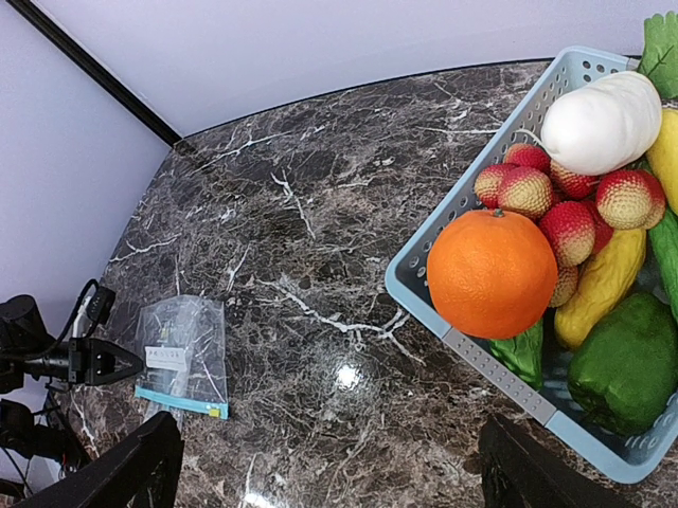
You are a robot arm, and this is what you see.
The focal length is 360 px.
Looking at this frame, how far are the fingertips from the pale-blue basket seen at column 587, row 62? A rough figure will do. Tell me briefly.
Distance from the fingertips to the pale-blue basket: 0.37 m.
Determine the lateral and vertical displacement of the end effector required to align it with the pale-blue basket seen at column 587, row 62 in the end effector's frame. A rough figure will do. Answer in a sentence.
Move the gripper 0.24 m to the right and 0.14 m up.
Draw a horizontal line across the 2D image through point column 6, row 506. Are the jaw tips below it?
No.
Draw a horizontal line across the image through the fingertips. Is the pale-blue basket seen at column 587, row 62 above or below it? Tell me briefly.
The pale-blue basket seen at column 587, row 62 appears above the fingertips in the image.
